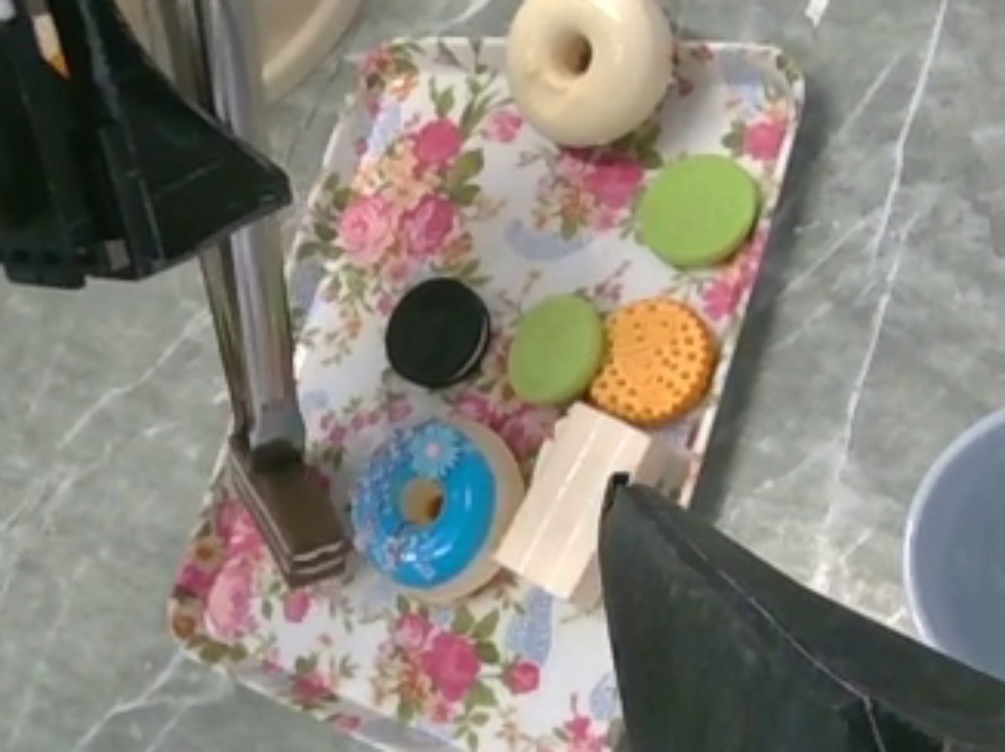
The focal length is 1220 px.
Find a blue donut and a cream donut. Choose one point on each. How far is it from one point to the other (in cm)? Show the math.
Blue donut: at (423, 500), depth ≈ 45.7 cm
Cream donut: at (587, 32), depth ≈ 46.8 cm
Difference in the image plane ≈ 19.1 cm
Depth difference = 46.8 − 45.7 = 1.1 cm
Straight-line distance = √(difference in the image plane² + depth difference²) = √(19.1² + 1.1²) = 19.1 cm
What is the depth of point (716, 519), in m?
0.428
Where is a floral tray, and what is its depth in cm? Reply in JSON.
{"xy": [485, 688], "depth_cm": 45.5}
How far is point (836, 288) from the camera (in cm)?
42.9
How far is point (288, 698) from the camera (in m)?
0.486
